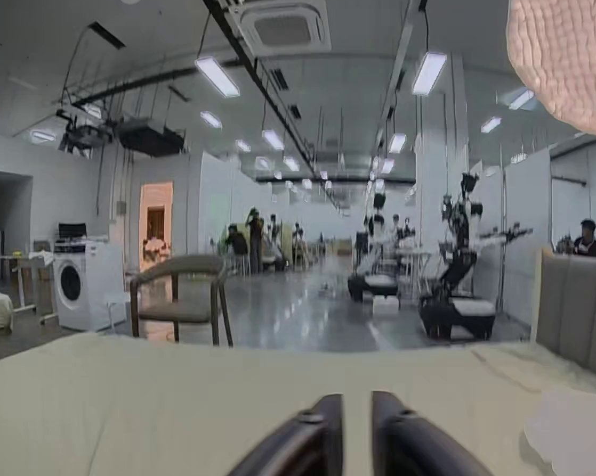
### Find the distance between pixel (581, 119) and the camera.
It's about 81.7 cm away.

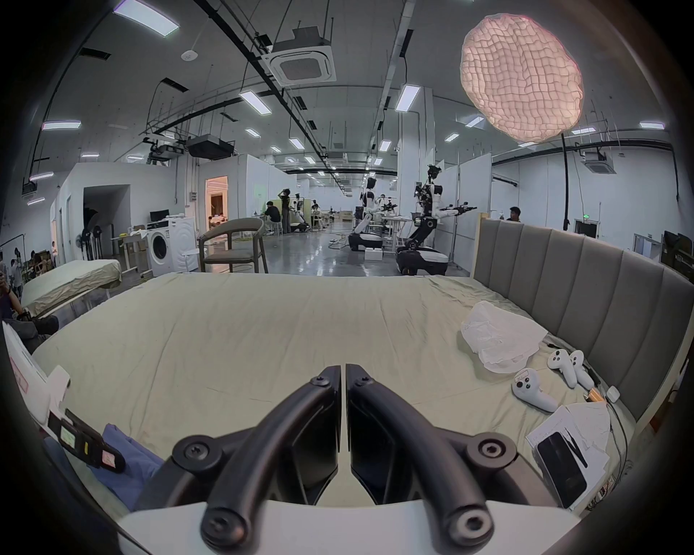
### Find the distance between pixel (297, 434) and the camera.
It's about 5.6 cm away.

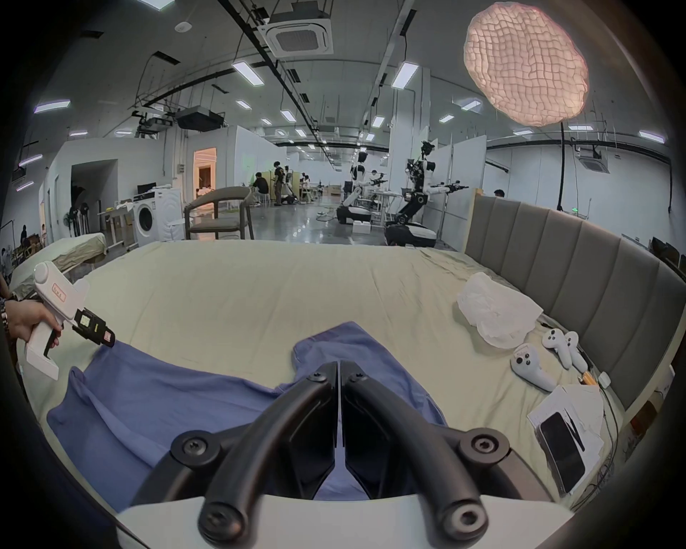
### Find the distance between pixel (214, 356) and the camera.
It's about 29.9 cm away.

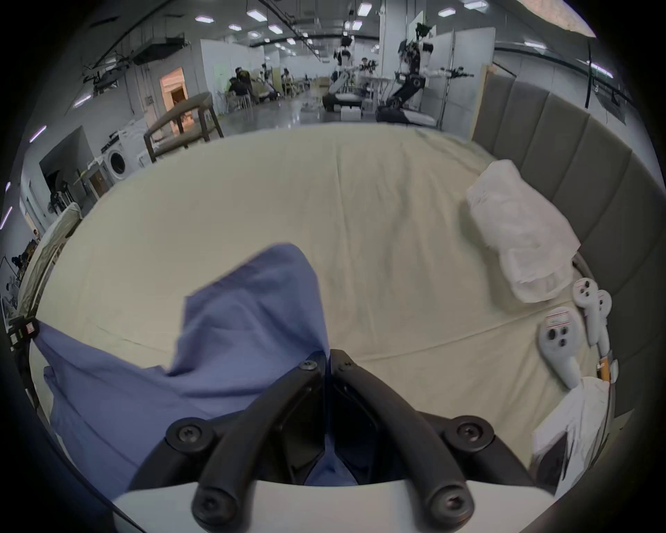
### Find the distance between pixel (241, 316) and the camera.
It's about 16.0 cm away.

